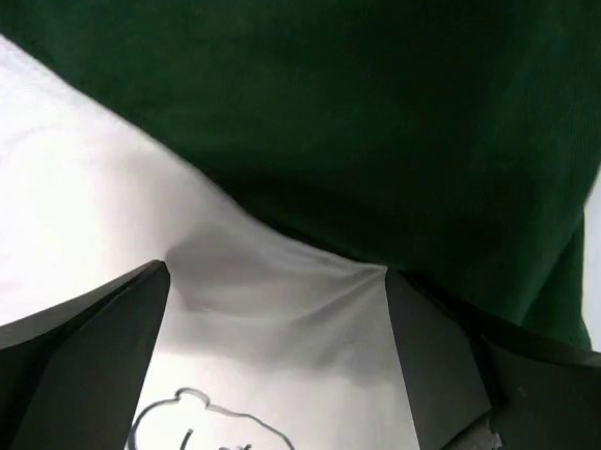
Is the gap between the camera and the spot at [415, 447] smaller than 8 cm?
No.
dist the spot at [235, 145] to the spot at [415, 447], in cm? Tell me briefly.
The real-world distance between the spot at [235, 145] and the spot at [415, 447] is approximately 16.1 cm.
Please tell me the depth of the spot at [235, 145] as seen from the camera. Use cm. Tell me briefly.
Measured from the camera, the spot at [235, 145] is 12.4 cm away.
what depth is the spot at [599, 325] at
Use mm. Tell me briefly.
The spot at [599, 325] has a depth from the camera of 147 mm.
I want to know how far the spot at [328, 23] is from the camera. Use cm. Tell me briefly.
The z-distance from the camera to the spot at [328, 23] is 10.6 cm.
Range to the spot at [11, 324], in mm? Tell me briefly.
In camera coordinates, the spot at [11, 324] has a depth of 86 mm.
